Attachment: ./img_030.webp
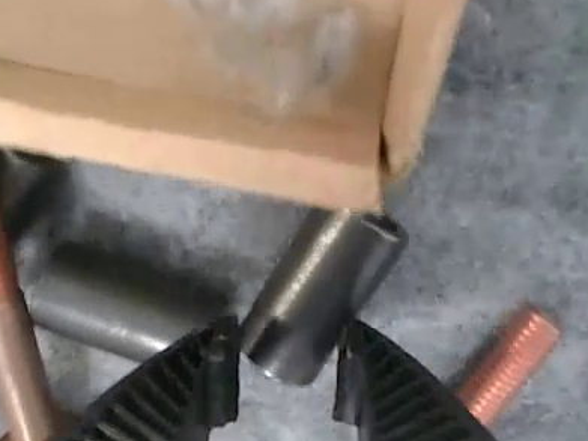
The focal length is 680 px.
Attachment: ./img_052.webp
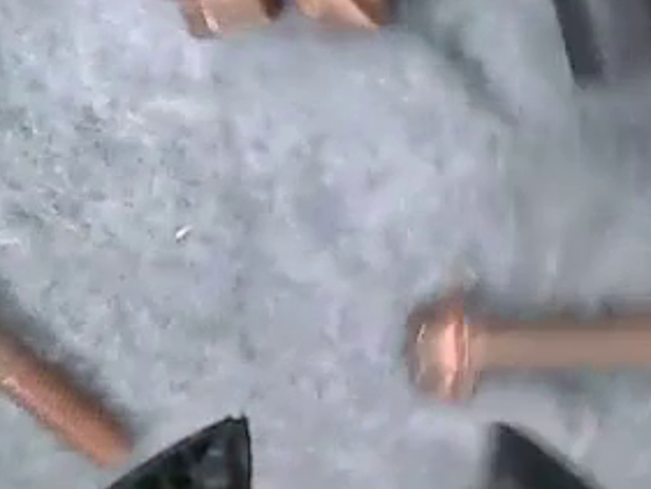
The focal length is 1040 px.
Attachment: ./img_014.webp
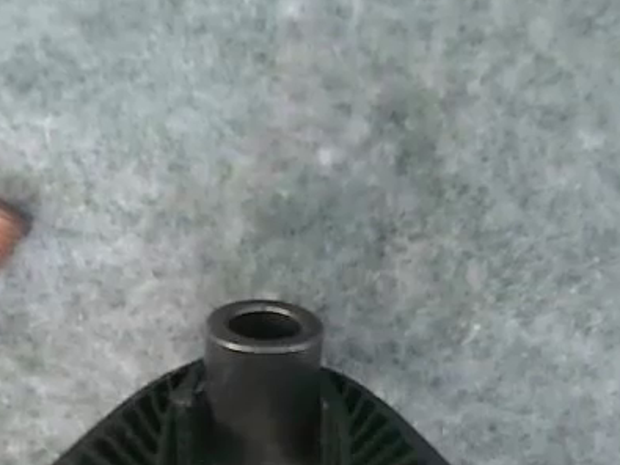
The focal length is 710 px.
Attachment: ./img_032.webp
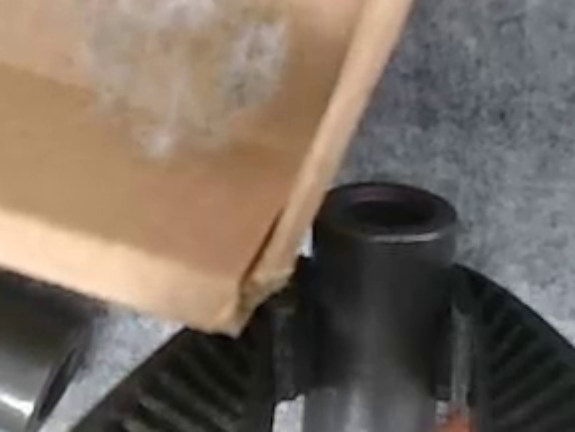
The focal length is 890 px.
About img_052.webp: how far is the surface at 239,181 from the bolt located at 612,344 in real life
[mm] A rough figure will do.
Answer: 77mm
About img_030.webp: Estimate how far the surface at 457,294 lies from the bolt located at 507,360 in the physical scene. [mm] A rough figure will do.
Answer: 15mm
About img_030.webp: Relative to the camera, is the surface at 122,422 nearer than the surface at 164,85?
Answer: Yep
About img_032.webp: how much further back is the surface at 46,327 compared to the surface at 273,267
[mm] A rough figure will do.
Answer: 52mm
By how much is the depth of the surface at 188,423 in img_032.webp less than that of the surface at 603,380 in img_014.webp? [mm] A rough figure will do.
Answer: 35mm
